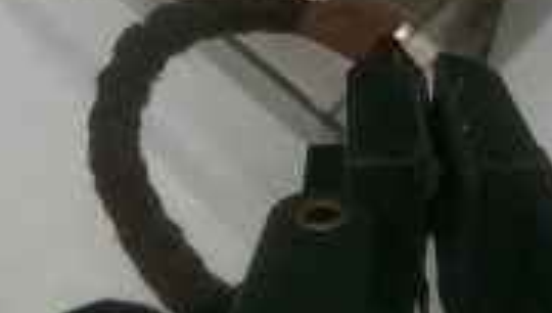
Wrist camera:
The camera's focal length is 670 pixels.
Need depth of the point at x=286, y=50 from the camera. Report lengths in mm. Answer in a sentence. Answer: From the viewpoint of this photo, the point at x=286, y=50 is 249 mm away.
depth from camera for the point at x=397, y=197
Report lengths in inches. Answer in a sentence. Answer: The point at x=397, y=197 has a depth from the camera of 3 in.
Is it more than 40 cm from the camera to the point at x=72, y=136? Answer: No.
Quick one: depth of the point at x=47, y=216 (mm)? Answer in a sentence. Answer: The camera sees the point at x=47, y=216 at a depth of 228 mm.
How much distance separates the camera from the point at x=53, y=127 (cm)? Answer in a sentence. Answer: The estimated depth of the point at x=53, y=127 from the camera is 24 cm.
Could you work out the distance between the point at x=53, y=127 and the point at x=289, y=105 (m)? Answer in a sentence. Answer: The Euclidean distance from the point at x=53, y=127 to the point at x=289, y=105 measures 0.10 m.
